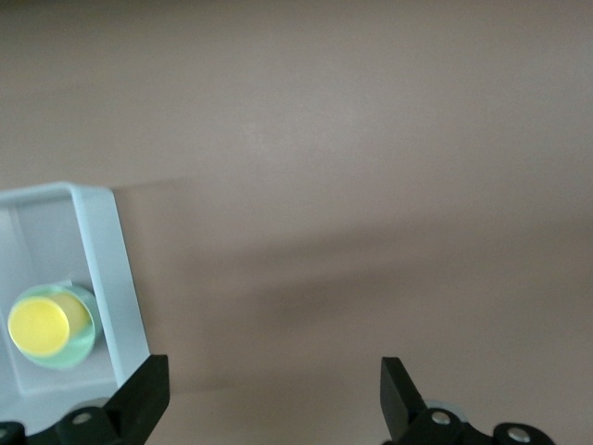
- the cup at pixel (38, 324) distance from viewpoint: 467 mm
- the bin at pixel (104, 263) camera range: 439 mm
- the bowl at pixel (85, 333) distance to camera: 496 mm
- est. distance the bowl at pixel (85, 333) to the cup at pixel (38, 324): 57 mm
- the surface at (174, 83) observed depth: 487 mm
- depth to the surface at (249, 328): 545 mm
